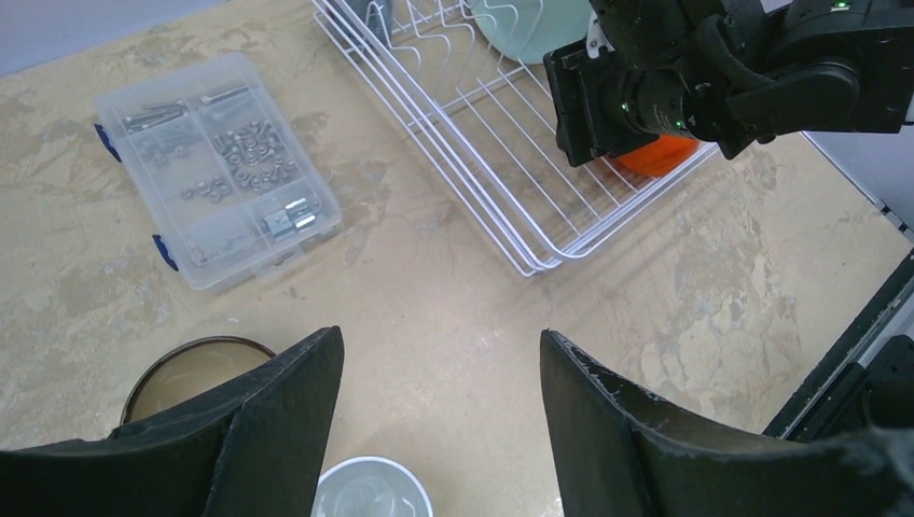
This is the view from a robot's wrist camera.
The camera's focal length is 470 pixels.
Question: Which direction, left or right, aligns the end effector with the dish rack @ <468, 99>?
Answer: Right, I think.

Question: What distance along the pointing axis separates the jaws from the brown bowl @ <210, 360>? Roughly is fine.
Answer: 91 mm or so.

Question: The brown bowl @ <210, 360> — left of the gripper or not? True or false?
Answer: true

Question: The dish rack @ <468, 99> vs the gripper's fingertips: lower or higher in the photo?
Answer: In the photo, the dish rack @ <468, 99> appears higher than the gripper's fingertips.

